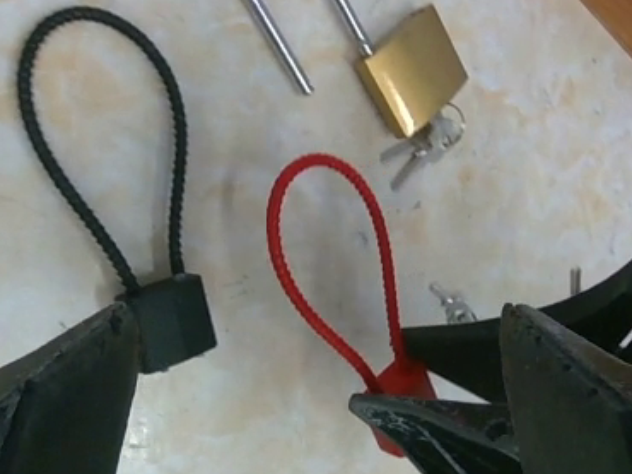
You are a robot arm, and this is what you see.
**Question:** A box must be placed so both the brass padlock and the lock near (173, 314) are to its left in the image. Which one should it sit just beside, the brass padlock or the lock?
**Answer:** the brass padlock

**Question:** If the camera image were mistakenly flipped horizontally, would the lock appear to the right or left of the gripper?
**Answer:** right

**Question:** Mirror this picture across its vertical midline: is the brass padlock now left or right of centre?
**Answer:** left

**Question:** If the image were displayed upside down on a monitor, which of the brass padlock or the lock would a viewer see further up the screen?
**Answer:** the lock

